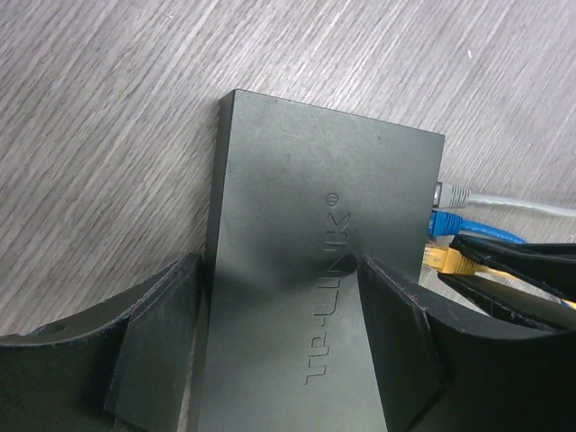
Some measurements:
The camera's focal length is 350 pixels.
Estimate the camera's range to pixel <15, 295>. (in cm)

Approx. 13 centimetres

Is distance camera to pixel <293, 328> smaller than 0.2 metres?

Yes

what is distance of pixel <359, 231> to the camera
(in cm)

Approx. 15 centimetres

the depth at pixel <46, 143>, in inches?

Approx. 5 inches

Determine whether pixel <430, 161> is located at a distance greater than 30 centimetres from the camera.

No

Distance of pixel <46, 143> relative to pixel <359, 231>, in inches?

Approx. 5 inches

